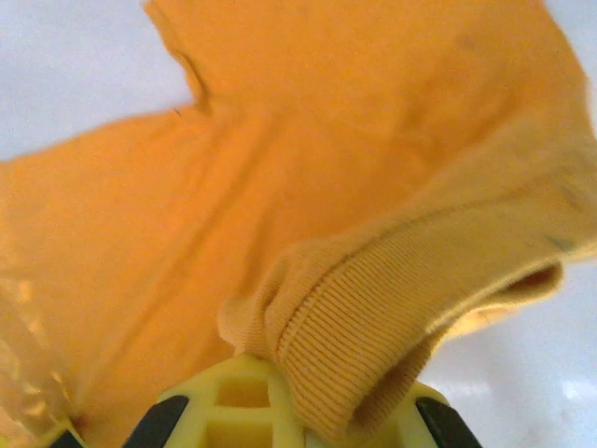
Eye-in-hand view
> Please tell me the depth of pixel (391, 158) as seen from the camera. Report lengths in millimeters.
207mm
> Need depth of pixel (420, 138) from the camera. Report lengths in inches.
7.9in
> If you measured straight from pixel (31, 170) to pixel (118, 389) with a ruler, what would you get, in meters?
0.211m
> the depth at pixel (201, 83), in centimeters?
24.4cm
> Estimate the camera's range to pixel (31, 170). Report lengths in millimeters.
323mm
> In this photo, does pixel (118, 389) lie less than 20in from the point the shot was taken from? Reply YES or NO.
YES
